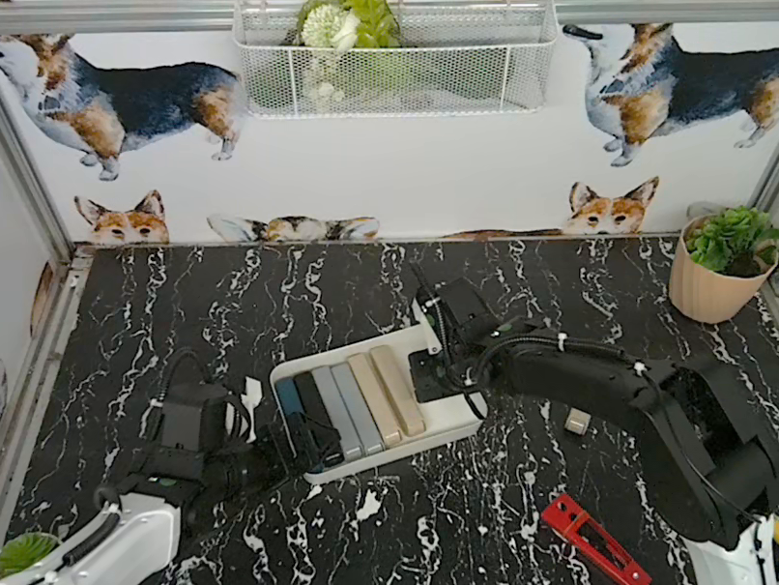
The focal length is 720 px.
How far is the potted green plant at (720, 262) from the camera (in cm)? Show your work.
Edges: (687, 316), (754, 207)
Actual span ~ 18.5 cm
Span in the image = sqrt((754 - 687)**2 + (316 - 207)**2) = 128 px
Distance from the camera = focal length * actual span / span in the image = 720 * 18.5 / 128 = 104.1 cm
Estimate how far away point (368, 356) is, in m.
1.054
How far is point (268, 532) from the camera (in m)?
0.918
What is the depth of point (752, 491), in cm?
57.3
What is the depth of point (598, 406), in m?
0.628
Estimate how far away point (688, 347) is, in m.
1.098
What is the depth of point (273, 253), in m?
1.234
